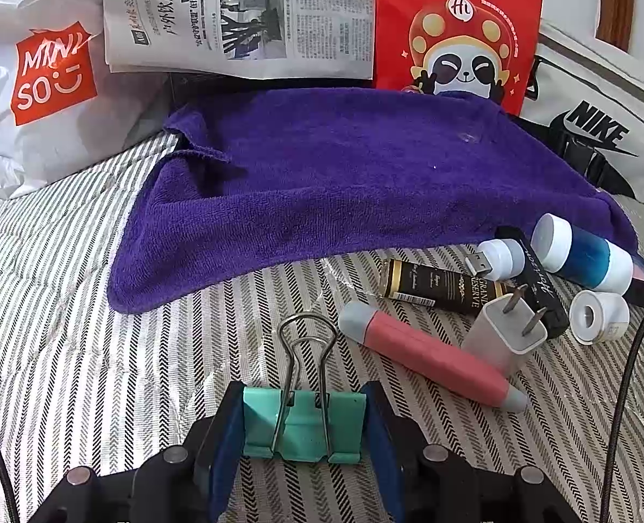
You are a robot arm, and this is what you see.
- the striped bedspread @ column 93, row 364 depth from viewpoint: 12.3 cm
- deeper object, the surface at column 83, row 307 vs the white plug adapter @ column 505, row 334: the surface at column 83, row 307
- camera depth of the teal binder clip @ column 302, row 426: 9.6 cm
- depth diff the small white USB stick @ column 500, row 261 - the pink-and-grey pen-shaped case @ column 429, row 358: 3.7 cm
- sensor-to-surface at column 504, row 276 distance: 16.0 cm
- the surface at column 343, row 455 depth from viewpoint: 9.7 cm
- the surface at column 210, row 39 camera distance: 24.2 cm
